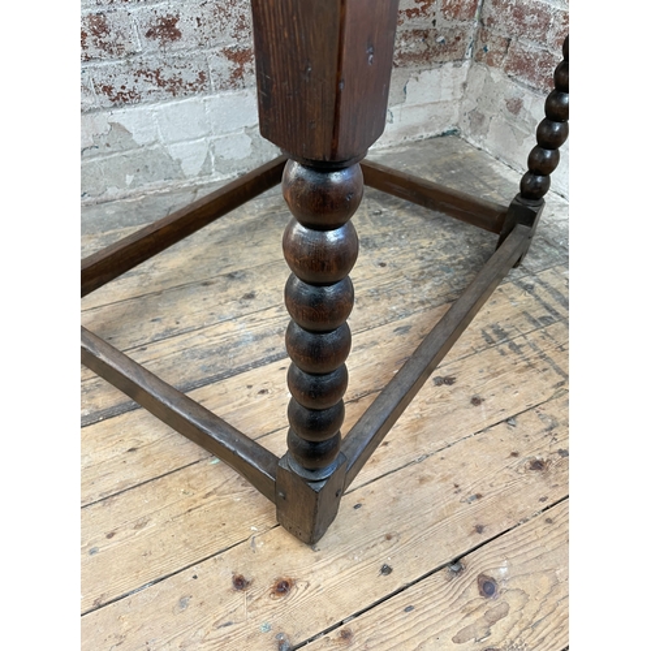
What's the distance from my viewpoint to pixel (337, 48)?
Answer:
0.91 meters
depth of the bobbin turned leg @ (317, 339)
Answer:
1.07 meters
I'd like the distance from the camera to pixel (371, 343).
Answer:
1.60 meters
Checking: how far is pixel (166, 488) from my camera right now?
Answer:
1.35 meters
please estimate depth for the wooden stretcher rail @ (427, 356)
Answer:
1.42 meters
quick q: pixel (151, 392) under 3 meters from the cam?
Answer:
yes
